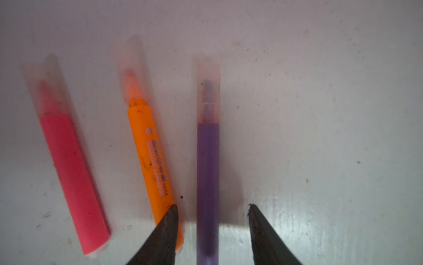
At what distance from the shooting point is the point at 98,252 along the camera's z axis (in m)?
0.115

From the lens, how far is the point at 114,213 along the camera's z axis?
11.5 cm

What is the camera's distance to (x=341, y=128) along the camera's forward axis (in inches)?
3.89

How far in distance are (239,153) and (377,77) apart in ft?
0.327

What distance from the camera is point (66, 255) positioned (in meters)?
0.119

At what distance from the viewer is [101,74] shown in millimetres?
109

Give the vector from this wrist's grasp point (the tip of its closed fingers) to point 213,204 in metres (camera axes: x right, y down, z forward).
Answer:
(0.001, -0.003, 0.009)

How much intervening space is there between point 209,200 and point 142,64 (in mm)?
101

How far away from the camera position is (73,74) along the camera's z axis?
11.0 cm

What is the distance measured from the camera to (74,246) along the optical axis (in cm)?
11.8

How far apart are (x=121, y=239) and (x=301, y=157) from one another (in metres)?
0.147

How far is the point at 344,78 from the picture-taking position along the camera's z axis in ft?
0.318

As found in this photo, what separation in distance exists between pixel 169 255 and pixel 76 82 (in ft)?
0.425

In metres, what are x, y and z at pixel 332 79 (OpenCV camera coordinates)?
(0.079, -0.031, 0.098)

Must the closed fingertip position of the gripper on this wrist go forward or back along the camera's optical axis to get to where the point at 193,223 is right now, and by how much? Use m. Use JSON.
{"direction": "forward", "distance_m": 0.018}

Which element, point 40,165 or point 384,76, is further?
point 40,165

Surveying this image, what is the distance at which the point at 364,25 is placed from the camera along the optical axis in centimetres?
9.5

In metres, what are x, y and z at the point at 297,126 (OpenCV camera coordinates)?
(0.058, -0.002, 0.101)

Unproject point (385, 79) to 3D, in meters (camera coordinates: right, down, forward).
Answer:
(0.112, -0.031, 0.095)

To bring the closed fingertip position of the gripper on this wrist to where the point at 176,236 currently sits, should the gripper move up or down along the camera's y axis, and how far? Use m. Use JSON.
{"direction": "down", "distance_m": 0.018}

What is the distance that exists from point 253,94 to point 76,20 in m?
0.138

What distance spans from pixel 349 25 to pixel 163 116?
0.136 metres

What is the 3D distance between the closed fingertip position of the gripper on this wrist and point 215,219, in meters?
0.013
